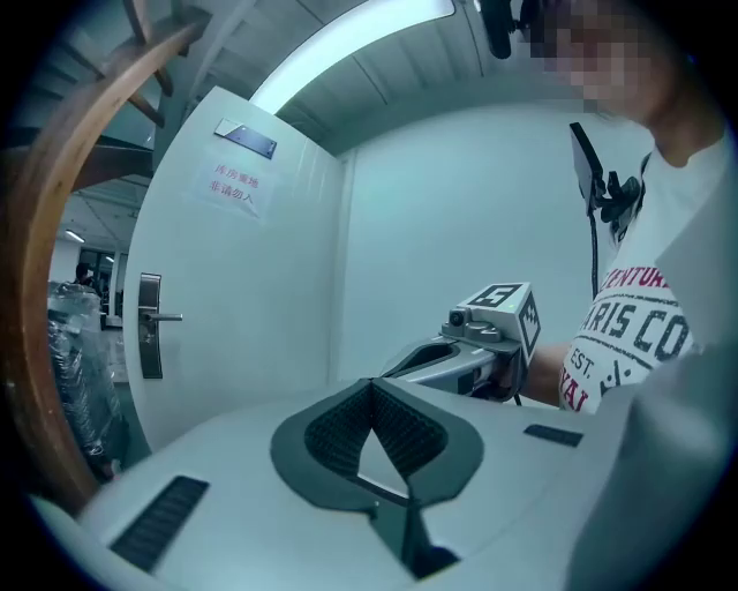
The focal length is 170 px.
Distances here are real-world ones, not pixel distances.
The segment joining the spot at (291, 384) and the spot at (324, 253) has a length of 66.7 cm.
The direct distance between the spot at (373, 279) and the spot at (279, 291) works out to 41.8 cm.
The z-distance from the camera to the spot at (295, 219) is 73.2 cm.
The depth gap between the spot at (291, 384) and the farther spot at (324, 253) is 13.7 cm.
Between the spot at (373, 279) and the spot at (279, 291), the one closer to the camera is the spot at (279, 291).
